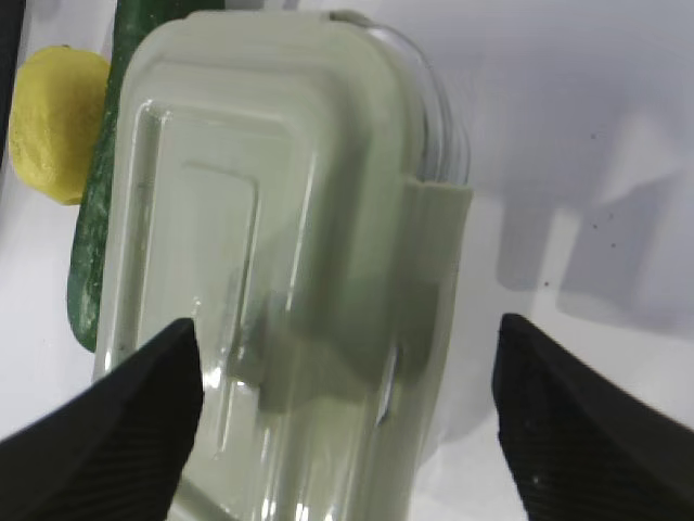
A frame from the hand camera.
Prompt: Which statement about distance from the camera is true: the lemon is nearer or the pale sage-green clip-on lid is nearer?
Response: The pale sage-green clip-on lid is nearer

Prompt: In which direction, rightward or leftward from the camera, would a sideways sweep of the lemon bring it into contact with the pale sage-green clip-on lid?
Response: Rightward

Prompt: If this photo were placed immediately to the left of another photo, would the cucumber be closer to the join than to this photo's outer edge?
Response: No

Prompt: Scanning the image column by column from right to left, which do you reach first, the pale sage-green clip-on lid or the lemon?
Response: The pale sage-green clip-on lid

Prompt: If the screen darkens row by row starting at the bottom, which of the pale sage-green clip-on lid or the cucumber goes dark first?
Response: The pale sage-green clip-on lid

